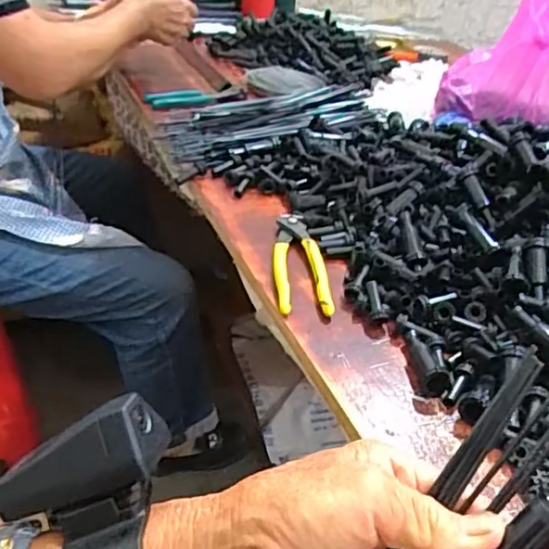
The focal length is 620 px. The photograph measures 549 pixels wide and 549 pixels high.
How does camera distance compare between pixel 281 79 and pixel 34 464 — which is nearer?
pixel 34 464

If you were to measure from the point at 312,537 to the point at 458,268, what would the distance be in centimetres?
39.8

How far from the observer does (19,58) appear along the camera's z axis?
79.9cm

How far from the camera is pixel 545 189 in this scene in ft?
1.893

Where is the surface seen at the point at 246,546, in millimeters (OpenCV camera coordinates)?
(-11, 104, 232)

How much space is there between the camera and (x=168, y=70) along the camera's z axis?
1.185 m

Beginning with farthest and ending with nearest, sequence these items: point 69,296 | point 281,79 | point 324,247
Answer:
point 281,79, point 69,296, point 324,247

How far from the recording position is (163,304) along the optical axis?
40.68 inches

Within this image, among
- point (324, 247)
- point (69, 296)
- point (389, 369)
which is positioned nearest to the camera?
point (389, 369)

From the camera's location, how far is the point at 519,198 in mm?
594

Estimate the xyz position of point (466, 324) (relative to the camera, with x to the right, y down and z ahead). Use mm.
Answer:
(160, 42, 503)

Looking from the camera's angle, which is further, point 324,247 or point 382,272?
point 324,247

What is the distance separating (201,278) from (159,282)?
830 mm

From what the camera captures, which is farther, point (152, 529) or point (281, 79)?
point (281, 79)

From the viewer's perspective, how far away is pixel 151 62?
3.840 ft

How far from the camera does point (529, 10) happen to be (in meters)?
0.826

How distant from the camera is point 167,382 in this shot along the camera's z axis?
1.087 meters

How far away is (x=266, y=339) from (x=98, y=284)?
2.526 ft

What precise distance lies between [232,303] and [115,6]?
3.426 ft

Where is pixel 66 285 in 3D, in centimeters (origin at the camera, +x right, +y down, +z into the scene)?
(-31.5, 1.9, 97.5)

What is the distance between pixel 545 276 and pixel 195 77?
786mm

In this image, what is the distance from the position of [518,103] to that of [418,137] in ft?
0.566

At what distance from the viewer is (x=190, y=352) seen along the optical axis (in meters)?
1.086
